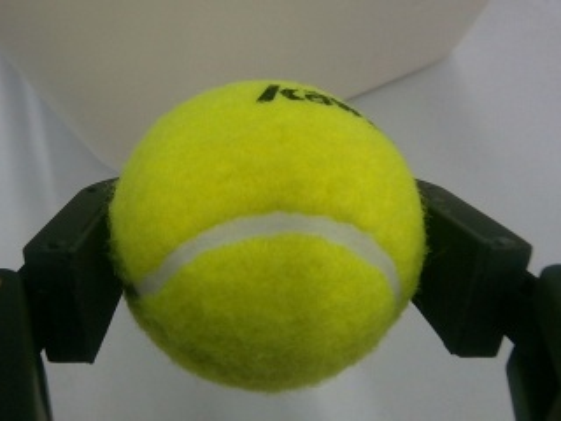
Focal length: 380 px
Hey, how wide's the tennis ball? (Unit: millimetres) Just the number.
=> 58
